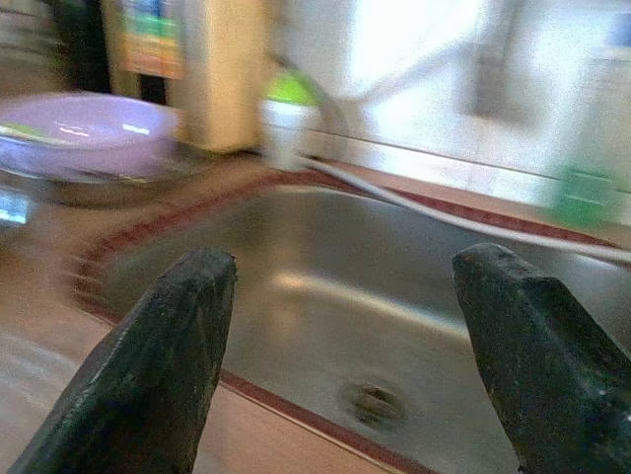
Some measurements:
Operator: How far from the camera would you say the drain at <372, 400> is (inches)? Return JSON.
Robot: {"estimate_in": 15.3}
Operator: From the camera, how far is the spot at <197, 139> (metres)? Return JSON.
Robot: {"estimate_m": 0.461}
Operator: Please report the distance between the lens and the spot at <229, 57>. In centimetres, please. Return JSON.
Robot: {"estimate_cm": 44.4}
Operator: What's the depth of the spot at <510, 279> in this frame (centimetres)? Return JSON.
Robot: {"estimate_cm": 7.7}
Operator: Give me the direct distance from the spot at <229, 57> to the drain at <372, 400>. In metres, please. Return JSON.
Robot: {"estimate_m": 0.395}
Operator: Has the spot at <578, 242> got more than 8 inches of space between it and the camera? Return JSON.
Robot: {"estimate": true}
